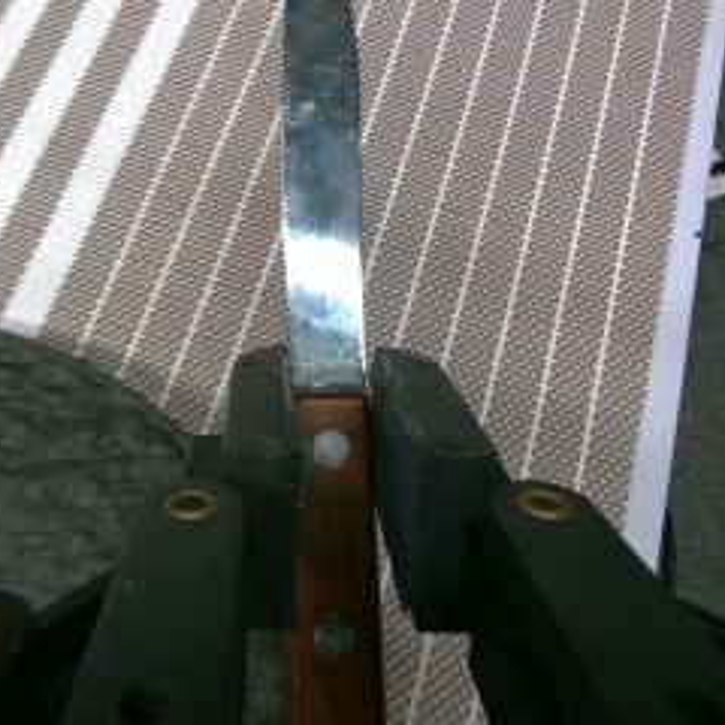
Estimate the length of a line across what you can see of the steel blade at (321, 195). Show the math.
Real span ~ 1.1 cm
Endpoints: (284, 196), (356, 195)
Span in the image = sqrt((356 - 284)**2 + (196 - 195)**2) = 72 px
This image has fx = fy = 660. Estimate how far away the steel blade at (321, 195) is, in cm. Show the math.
Distance from the camera = focal length * real span / span in the image = 660 * 1.1 / 72 = 10.1 cm
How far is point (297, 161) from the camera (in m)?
0.101
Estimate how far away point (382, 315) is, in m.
0.172
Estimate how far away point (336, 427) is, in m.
0.091
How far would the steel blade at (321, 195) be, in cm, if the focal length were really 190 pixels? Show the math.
Distance from the camera = focal length * real span / span in the image = 190 * 1.1 / 72 = 2.9 cm
